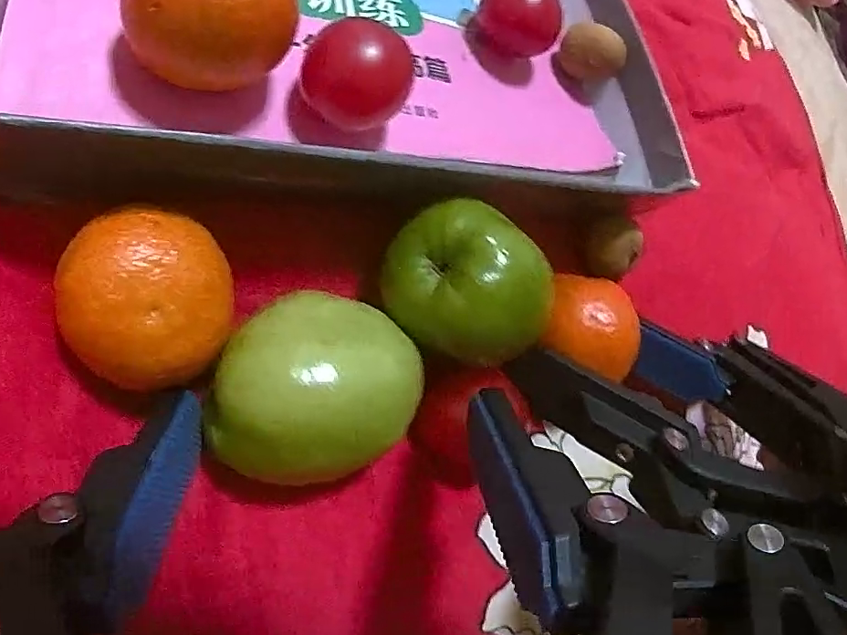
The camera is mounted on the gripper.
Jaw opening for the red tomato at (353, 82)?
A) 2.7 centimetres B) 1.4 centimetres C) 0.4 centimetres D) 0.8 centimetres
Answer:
A) 2.7 centimetres
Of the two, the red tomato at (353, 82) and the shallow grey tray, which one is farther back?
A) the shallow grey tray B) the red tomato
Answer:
B) the red tomato
